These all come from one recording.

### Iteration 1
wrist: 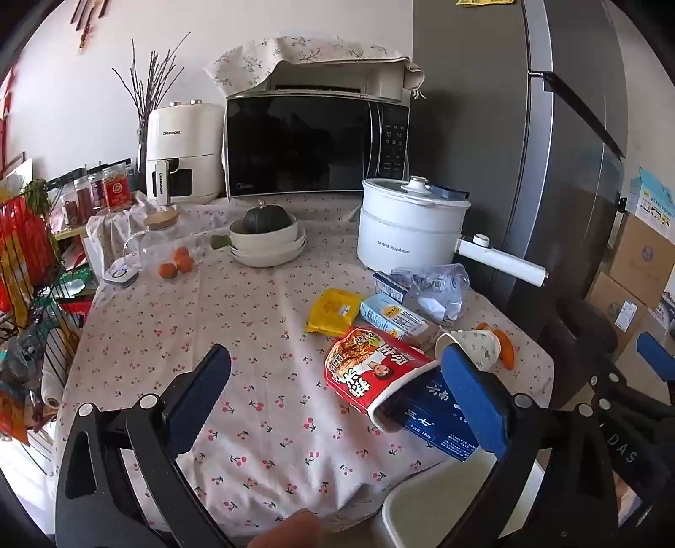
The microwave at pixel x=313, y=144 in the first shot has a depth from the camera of 563 millimetres.

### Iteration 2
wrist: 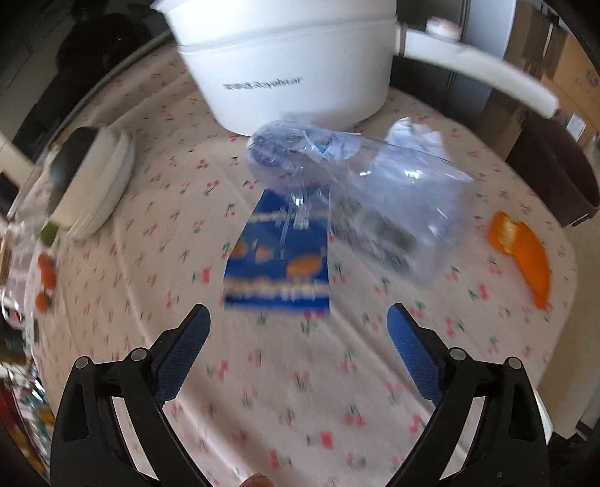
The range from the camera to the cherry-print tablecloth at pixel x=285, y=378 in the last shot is 135 millimetres.
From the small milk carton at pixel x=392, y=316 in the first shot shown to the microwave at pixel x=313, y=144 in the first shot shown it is 442 millimetres.
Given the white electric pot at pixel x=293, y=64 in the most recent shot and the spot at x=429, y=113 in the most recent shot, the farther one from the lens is the spot at x=429, y=113 in the most recent shot.
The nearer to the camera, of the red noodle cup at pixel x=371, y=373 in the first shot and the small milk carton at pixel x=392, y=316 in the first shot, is the red noodle cup.
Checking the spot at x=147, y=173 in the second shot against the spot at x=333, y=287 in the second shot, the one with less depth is the spot at x=333, y=287 in the second shot.
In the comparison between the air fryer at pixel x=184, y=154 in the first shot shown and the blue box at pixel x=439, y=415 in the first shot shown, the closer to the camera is the blue box.
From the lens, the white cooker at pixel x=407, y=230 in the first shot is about 457 millimetres away.
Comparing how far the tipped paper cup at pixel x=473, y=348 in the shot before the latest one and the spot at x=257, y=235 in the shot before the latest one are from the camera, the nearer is the tipped paper cup at pixel x=473, y=348 in the shot before the latest one.
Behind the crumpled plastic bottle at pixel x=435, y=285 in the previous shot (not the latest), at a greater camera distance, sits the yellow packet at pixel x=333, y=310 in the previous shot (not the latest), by 53 millimetres.
